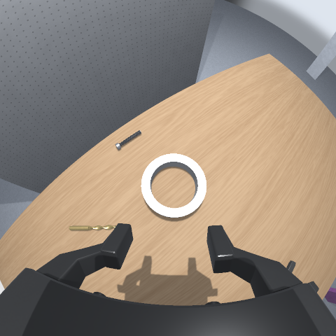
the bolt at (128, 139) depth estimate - 0.298 meters
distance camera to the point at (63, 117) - 0.545 meters
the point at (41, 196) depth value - 0.265 meters
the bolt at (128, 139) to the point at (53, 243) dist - 0.253 meters
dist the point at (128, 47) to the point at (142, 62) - 0.115 meters
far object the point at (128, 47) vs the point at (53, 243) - the point at (128, 47)
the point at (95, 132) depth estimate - 0.757 meters
